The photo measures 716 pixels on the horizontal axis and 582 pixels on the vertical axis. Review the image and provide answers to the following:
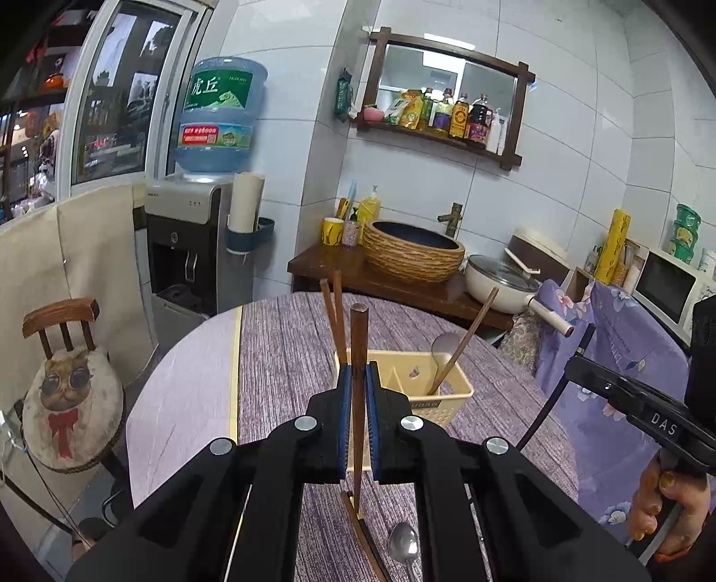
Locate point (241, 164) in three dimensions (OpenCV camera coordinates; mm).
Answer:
(-379, -437, 750)

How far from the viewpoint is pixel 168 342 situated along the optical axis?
2.847 ft

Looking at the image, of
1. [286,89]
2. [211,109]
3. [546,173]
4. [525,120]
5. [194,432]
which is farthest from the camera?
[546,173]

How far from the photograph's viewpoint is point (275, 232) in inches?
36.07

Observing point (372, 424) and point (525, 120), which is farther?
point (525, 120)

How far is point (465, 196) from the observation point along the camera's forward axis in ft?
3.56

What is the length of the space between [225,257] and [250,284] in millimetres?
235

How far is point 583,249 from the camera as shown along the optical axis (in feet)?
3.39

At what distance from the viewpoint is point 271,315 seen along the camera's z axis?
0.57 meters

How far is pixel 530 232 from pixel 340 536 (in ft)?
3.72

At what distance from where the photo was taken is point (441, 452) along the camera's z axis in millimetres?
62

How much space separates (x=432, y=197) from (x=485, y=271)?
0.49 m

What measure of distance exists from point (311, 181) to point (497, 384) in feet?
2.71

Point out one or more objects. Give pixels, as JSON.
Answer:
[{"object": "water bottle", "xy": [218, 114]}]

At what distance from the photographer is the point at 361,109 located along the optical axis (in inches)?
38.21

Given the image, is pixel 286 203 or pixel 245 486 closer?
pixel 245 486

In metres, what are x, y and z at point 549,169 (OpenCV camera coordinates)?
(0.878, -0.606, 0.933)

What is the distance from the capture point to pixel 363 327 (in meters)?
0.11
